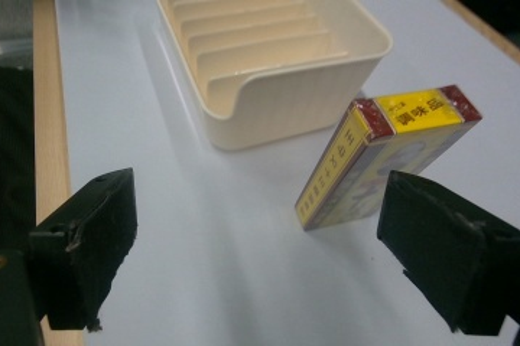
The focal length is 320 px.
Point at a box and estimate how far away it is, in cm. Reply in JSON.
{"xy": [397, 130], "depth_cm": 14.3}
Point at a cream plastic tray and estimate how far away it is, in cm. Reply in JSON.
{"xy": [280, 56], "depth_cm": 27.7}
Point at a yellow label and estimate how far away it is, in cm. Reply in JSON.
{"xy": [416, 111], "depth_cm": 14.9}
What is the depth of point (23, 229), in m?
0.270
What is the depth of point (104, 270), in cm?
7.3
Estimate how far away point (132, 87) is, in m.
0.318
